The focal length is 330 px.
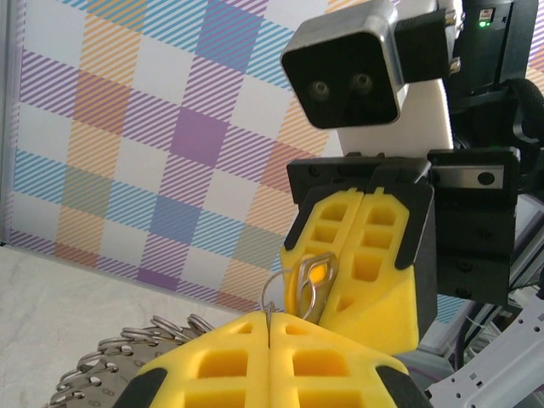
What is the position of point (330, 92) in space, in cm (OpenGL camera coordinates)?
(2.6, 4.6, -13.6)

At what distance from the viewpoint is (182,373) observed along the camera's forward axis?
0.204 ft

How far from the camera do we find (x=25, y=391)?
1.347ft

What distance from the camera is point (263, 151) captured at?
610 millimetres

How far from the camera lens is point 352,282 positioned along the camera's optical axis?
0.366 ft

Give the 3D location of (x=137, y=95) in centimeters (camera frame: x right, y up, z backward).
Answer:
(-22.3, 18.8, -57.0)

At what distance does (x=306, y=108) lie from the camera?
14.7 centimetres

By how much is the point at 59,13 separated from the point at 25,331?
19.19 inches

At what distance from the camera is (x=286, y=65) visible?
0.438 feet

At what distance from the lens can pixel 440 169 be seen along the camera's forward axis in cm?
14.6

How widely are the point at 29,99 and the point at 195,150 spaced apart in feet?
0.97

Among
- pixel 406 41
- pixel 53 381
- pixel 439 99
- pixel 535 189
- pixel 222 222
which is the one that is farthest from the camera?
pixel 222 222

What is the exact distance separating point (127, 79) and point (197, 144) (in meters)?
0.16

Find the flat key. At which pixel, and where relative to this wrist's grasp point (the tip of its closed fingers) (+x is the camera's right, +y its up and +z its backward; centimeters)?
(312, 276), offset (1.5, 1.0, -2.3)

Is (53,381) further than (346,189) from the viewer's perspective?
Yes

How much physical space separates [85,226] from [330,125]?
659 millimetres

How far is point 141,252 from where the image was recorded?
69.4 cm

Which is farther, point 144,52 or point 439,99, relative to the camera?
point 144,52
